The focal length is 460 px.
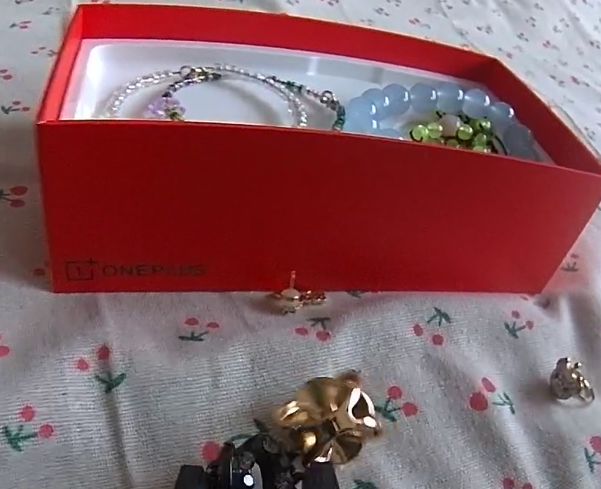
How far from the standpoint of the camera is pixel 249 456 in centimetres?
11.3

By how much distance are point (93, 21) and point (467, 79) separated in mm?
162

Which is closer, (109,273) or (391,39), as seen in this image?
(109,273)

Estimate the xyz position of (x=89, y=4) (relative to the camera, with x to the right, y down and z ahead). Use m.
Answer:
(-0.076, -0.093, 0.182)

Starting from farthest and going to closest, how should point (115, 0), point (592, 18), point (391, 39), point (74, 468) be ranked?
point (592, 18) > point (115, 0) > point (391, 39) > point (74, 468)

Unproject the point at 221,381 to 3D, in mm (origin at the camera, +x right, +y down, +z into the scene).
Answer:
(-21, 36, 140)

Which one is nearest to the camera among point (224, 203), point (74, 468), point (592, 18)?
point (74, 468)

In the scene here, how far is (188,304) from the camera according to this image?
158 mm

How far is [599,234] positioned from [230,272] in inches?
7.29

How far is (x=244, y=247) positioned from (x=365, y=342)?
0.046m

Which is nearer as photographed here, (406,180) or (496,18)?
(406,180)

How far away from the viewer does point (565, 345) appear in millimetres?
183

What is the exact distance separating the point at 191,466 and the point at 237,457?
10 millimetres

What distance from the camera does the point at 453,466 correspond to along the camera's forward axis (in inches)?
5.40

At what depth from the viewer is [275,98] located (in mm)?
194

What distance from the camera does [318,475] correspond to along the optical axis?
10.5cm

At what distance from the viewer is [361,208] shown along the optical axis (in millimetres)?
157

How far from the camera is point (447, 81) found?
0.231 m

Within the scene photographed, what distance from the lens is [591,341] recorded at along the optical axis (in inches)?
7.34

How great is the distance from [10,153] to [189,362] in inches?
4.62

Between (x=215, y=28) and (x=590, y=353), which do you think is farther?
(x=215, y=28)

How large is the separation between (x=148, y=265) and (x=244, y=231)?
0.029 metres

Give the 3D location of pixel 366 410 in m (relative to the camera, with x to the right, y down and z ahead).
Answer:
(0.017, 0.041, 0.133)
